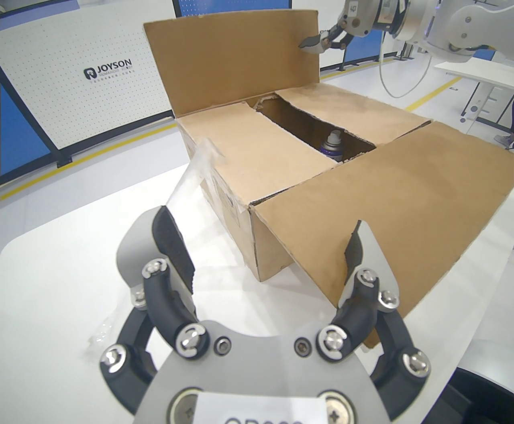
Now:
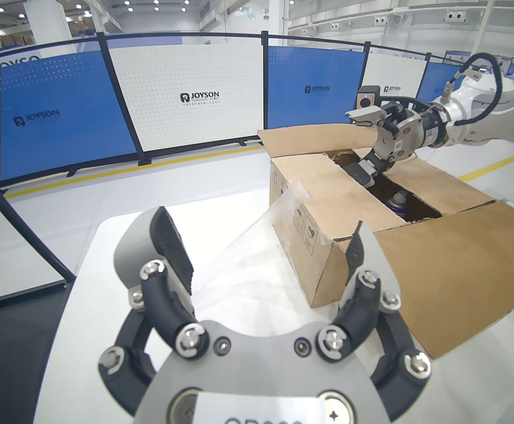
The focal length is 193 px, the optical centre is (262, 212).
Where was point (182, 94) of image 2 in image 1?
[86, 70]
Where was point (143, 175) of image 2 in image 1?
[66, 177]
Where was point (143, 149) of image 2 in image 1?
[58, 147]
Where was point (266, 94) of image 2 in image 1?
hidden
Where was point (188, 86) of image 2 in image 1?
[91, 59]
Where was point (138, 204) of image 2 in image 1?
[71, 212]
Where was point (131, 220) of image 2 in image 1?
[35, 237]
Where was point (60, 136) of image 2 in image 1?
out of view
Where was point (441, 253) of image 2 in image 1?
[379, 191]
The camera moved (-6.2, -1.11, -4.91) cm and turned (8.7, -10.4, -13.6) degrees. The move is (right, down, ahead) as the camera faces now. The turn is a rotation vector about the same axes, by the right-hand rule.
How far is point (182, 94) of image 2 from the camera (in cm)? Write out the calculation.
Match in image 1: (86, 70)
Lens distortion: too large to triangulate
Depth by eye ≈ 189.2 cm
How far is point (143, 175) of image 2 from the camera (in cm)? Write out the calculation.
Match in image 1: (66, 177)
Lens distortion: too large to triangulate
Depth by eye ≈ 189.9 cm
